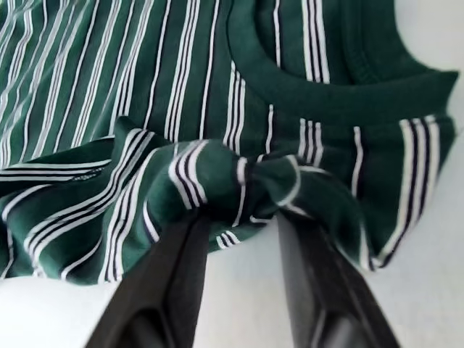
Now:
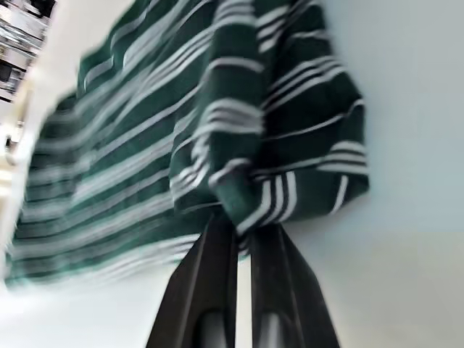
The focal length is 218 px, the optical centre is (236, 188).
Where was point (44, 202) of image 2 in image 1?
out of view
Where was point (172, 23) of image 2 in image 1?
out of view
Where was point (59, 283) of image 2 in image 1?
out of view
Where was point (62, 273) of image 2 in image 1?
out of view
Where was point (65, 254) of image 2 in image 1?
out of view
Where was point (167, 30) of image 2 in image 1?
out of view
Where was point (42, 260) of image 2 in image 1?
out of view
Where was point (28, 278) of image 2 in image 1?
out of view
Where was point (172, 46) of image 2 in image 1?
out of view
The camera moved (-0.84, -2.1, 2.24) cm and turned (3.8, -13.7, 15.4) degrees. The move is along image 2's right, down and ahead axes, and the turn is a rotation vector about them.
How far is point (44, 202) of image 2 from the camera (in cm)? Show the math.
Match in image 1: out of view, so can't triangulate
Estimated depth ≈ 23.9 cm
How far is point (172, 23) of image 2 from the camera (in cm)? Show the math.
Match in image 1: out of view, so can't triangulate
Estimated depth ≈ 16.4 cm
